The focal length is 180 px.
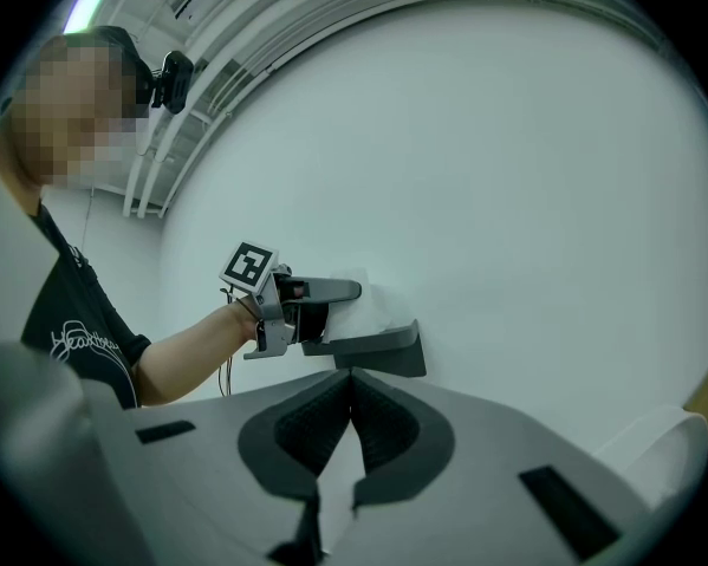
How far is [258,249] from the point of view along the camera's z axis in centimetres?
21.7

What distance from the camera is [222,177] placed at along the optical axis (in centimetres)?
67.0

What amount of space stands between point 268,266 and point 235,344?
0.408 feet

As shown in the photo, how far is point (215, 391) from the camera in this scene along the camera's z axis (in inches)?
21.61

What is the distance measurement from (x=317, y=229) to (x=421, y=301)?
0.267 meters

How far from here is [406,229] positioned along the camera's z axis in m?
0.308

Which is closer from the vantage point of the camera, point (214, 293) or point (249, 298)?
point (249, 298)

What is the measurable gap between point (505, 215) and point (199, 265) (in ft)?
3.497

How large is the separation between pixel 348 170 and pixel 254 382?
62.2 centimetres

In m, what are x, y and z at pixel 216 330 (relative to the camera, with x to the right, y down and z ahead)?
(-0.189, 0.065, 0.207)

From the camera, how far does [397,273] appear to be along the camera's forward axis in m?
0.309

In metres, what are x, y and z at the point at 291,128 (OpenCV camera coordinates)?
(-0.216, -0.537, 0.486)

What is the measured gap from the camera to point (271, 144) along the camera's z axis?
521 millimetres

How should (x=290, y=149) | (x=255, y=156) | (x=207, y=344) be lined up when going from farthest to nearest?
(x=255, y=156) → (x=290, y=149) → (x=207, y=344)

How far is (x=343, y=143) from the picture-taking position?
1.261 ft

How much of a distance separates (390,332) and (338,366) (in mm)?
176

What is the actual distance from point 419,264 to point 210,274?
75.0cm

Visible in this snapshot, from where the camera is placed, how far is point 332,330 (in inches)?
9.88

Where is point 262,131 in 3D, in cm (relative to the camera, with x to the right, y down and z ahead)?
(-38.3, -63.9, 57.0)

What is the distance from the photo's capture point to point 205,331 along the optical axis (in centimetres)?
20.1

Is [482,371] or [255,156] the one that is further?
[255,156]

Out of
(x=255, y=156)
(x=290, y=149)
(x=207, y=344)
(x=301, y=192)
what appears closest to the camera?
(x=207, y=344)

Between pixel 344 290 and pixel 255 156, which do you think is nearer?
pixel 344 290
